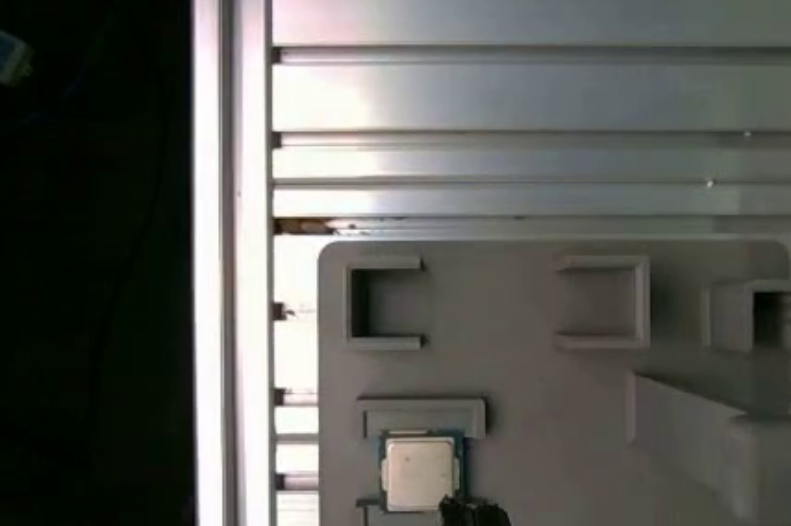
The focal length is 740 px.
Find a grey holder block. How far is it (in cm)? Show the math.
Pixel: (771, 465)
Edge pixels: (721, 501), (743, 411)
Span in the image = sqrt((743 - 721)**2 + (501 - 411)**2) = 93 px
Physical span ~ 2.7 cm
Distance from the camera = focal length * physical span / span in the image = 740 * 2.7 / 93 = 21.5 cm
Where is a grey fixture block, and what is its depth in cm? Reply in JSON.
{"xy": [636, 265], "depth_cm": 30.0}
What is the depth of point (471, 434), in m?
0.326
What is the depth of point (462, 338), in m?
0.337
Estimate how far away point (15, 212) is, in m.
1.177
